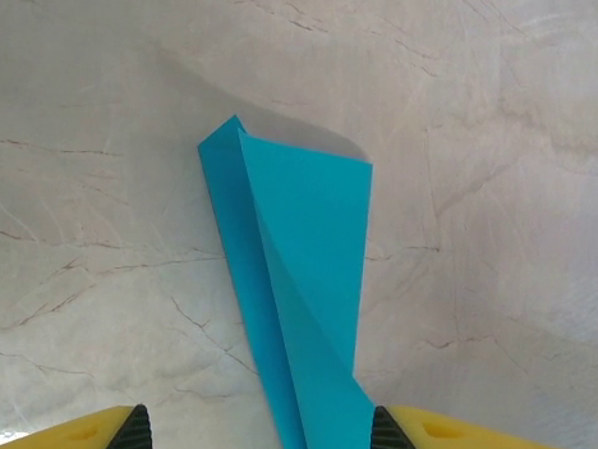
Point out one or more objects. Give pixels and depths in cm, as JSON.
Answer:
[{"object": "paper", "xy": [302, 267], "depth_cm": 18.8}]

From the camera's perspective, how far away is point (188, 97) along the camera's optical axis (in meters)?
0.151

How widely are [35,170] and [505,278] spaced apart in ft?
0.842

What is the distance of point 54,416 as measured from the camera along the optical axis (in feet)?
0.446

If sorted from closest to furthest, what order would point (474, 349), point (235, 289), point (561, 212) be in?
point (235, 289) → point (474, 349) → point (561, 212)

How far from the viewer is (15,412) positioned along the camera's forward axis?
0.129m

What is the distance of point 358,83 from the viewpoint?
0.197m

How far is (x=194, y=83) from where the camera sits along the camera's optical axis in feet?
0.499

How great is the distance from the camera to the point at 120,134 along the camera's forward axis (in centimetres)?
13.9

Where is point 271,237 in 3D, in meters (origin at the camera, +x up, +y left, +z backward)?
(-0.005, 0.010, -0.174)

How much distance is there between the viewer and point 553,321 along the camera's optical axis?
1.144 feet

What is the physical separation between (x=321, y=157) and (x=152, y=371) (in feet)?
0.313

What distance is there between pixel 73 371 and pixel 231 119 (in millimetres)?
91

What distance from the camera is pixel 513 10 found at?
26.1 centimetres

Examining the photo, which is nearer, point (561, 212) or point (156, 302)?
point (156, 302)

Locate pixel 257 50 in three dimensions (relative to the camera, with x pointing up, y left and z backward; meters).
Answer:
(0.057, 0.014, -0.165)

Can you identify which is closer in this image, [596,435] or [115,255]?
[115,255]

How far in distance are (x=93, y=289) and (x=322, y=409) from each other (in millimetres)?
111
